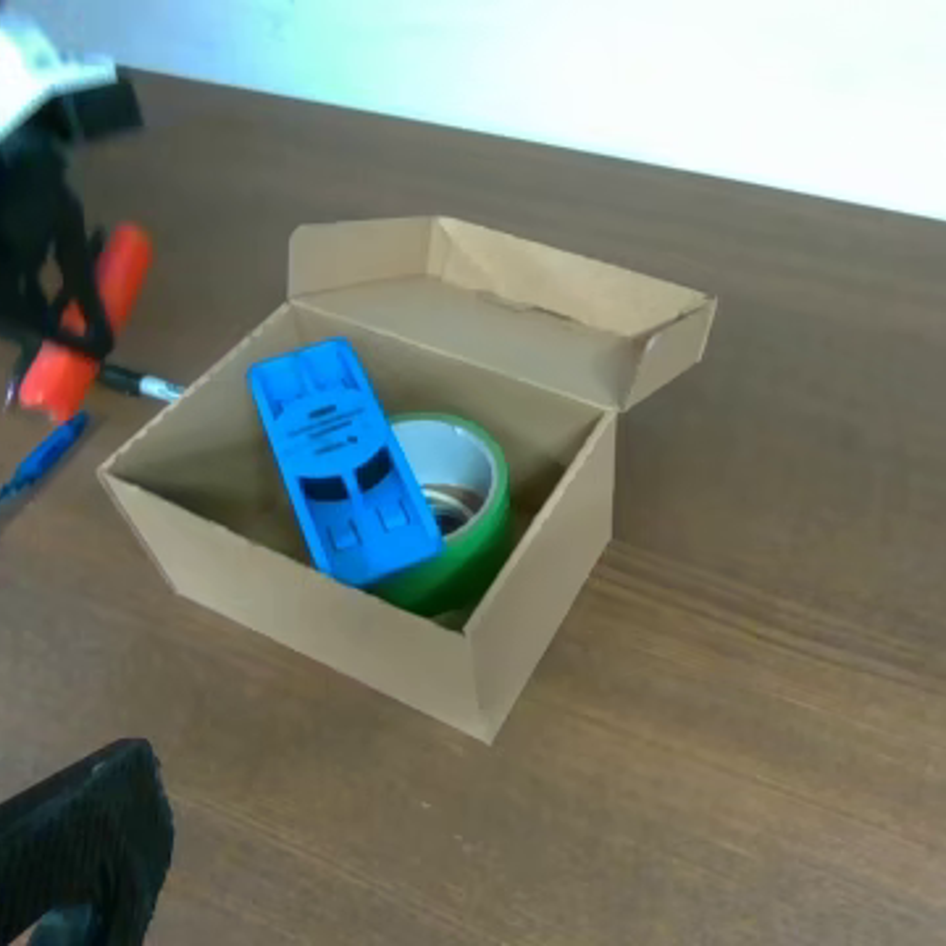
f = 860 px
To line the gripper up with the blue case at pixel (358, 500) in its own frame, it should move 3.9 inches left and 3.8 inches down.
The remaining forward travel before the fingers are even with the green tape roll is 12.6 inches.
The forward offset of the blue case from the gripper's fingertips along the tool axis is 10.4 inches.
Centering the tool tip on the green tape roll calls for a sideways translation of 2.5 inches left.
